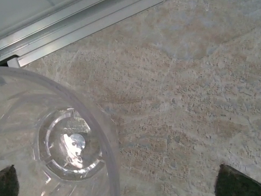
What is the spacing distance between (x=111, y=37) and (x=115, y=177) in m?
0.105

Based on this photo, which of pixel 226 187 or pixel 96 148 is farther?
pixel 96 148

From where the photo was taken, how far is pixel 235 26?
16.0cm

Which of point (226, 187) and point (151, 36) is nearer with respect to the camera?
point (226, 187)

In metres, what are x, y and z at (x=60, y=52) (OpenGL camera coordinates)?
(-0.055, 0.036, -0.164)

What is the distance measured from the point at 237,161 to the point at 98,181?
102mm

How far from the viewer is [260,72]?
158mm

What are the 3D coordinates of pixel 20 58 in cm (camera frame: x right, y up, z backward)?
(-8.9, 3.2, -16.6)

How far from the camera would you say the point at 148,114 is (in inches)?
6.22

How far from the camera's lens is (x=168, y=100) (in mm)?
158

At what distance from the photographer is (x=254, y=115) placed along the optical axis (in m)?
0.156

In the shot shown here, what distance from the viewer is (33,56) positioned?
16.5cm

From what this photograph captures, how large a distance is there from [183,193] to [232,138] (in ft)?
0.173

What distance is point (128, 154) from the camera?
0.157 metres

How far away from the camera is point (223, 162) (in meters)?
0.155

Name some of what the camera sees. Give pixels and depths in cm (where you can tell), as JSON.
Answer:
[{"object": "tabletop", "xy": [202, 81], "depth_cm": 15.8}, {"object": "loose clear cup", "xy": [34, 153]}]

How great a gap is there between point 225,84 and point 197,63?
26 millimetres
